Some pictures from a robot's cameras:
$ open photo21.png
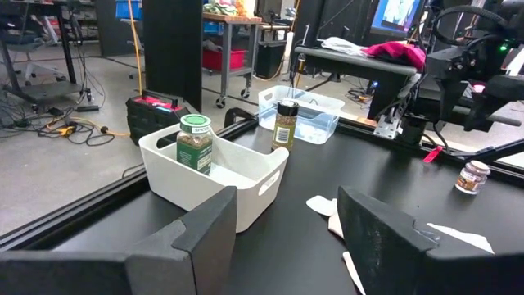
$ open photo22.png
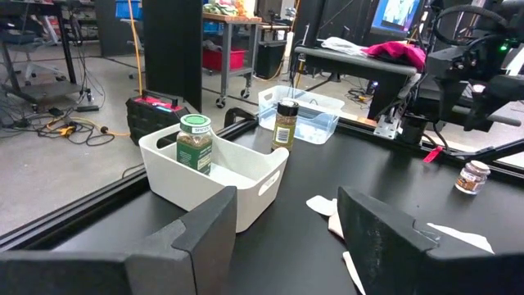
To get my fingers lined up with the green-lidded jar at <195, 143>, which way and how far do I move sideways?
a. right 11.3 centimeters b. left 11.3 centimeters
b
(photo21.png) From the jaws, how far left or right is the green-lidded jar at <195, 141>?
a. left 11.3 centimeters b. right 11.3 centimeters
a
